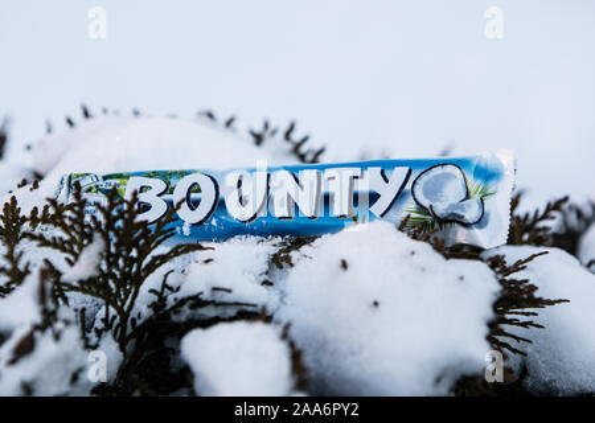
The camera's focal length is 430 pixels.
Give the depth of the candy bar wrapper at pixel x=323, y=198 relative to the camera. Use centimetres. 14.7 centimetres.
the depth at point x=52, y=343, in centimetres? 9.0 centimetres.
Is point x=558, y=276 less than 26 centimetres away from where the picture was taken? Yes.
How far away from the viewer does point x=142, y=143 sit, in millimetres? 192 millimetres.
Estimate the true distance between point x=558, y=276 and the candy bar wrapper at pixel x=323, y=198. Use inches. 3.2 inches.
